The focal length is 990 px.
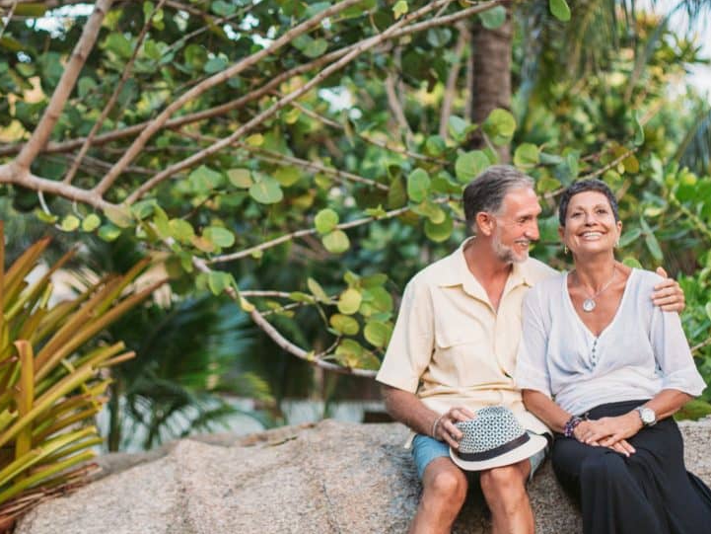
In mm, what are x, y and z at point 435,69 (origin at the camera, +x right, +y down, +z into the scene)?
(452, -1114, 5600)

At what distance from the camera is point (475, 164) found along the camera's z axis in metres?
4.41

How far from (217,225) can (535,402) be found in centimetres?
251

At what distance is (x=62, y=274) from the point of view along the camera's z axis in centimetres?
1322

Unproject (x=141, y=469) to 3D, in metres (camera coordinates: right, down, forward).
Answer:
(-0.93, 0.88, 4.33)

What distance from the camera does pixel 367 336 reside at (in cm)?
441

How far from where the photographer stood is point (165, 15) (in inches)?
225

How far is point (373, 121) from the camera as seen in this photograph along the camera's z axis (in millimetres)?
5383

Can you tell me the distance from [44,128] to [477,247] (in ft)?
7.04

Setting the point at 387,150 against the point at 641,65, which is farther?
the point at 641,65

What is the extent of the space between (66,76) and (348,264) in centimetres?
519

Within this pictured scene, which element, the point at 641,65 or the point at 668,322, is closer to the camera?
the point at 668,322

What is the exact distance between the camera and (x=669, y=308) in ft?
10.9

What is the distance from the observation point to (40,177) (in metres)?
5.21

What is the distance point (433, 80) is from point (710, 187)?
5.48 ft

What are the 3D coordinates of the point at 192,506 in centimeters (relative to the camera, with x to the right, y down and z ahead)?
(-63, 93, 386)

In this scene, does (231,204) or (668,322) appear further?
(231,204)

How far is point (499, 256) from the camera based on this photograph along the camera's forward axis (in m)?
3.66

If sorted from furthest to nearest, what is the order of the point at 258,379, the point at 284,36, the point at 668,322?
the point at 258,379
the point at 284,36
the point at 668,322

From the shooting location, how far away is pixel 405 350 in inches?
145

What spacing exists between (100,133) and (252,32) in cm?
113

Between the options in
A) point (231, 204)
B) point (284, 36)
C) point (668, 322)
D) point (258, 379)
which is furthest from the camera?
point (258, 379)

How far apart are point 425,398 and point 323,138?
4.94 metres
